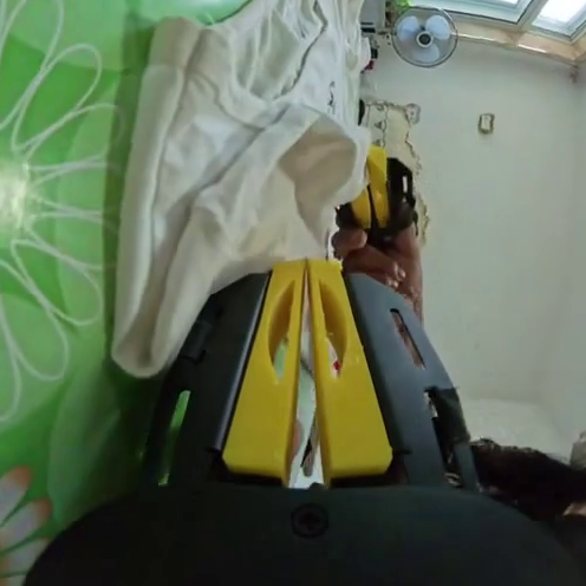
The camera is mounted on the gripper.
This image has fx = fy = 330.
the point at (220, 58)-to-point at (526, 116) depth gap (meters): 1.95
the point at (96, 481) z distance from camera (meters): 0.07
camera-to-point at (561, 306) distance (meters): 2.30
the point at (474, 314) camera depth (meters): 2.48
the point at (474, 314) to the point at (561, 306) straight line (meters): 0.84
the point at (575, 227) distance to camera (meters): 2.11
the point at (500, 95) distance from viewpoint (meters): 2.04
